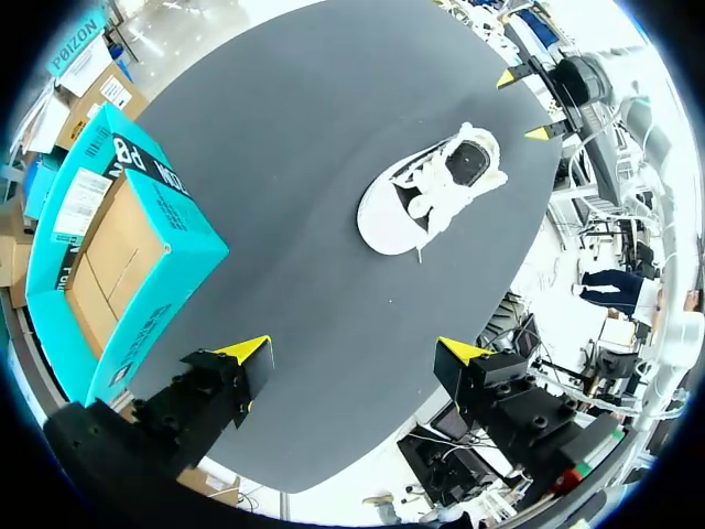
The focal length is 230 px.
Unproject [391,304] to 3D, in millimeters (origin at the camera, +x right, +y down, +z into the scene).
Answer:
(49, 60, 303)

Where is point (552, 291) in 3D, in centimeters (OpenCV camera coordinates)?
(171.2, 27.8, 146.4)

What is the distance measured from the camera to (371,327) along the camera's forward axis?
0.298 meters

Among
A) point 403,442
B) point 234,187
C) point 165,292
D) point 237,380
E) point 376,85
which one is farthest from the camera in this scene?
point 403,442

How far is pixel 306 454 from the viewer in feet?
0.923

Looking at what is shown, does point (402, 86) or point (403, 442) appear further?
point (403, 442)

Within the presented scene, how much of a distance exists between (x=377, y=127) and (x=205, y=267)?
0.954 feet

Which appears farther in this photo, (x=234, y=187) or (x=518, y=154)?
(x=518, y=154)

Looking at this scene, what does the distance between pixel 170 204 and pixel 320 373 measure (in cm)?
26.9

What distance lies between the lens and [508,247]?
0.348 metres

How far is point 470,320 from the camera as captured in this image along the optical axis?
0.332 m

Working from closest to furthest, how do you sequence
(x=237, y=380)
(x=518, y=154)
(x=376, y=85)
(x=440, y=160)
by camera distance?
1. (x=237, y=380)
2. (x=440, y=160)
3. (x=376, y=85)
4. (x=518, y=154)

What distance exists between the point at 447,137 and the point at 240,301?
39.0 cm

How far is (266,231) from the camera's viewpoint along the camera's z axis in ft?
0.883

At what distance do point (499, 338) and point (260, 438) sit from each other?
108.9 centimetres

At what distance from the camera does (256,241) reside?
0.875 feet

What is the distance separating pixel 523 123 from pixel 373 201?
1.523 ft

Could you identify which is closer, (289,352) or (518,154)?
(289,352)

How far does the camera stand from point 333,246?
0.939 ft

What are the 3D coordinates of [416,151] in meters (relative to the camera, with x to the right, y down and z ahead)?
(0.091, -0.158, 0.308)

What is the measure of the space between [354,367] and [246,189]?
0.275 metres

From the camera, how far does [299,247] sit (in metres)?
0.278

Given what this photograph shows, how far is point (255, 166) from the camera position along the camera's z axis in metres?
0.264
